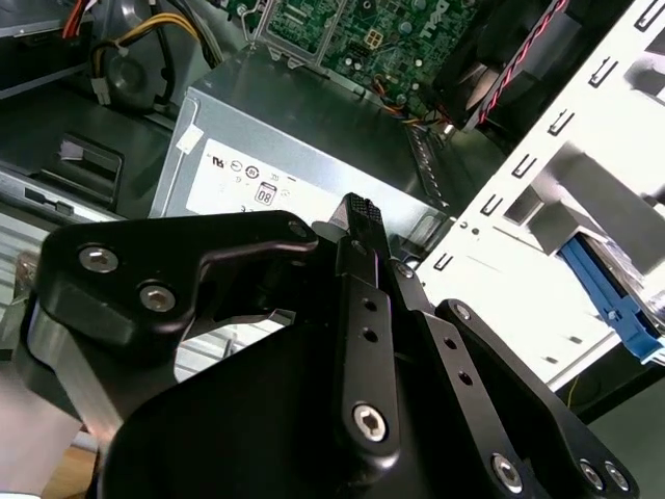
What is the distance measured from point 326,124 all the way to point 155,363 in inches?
7.25

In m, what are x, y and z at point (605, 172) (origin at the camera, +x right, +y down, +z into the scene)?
(0.214, -0.059, 0.317)

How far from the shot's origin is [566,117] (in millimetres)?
166

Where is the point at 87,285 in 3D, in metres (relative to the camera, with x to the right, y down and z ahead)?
(-0.040, 0.006, 0.067)

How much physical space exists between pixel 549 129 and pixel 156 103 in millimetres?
294

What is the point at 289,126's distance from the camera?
0.201m

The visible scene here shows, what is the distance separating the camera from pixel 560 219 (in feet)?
1.181

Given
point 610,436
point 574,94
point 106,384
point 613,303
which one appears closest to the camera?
point 106,384

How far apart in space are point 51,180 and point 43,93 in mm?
137

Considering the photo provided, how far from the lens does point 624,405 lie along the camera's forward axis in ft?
5.562

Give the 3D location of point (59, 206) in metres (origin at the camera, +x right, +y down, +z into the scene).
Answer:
(-0.139, -0.021, 0.209)

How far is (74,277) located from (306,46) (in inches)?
10.44

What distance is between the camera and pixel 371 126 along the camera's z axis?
0.268 m

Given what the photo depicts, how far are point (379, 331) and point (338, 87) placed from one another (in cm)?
25.7

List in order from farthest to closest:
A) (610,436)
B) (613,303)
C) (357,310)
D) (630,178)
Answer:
(610,436) → (630,178) → (613,303) → (357,310)

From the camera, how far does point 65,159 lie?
0.678 ft

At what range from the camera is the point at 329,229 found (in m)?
0.138

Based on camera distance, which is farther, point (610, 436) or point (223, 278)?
point (610, 436)

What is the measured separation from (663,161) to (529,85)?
0.259m

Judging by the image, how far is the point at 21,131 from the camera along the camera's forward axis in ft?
0.831

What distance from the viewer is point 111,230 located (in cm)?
8.1

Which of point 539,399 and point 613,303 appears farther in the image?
point 613,303

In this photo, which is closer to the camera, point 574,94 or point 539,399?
point 539,399
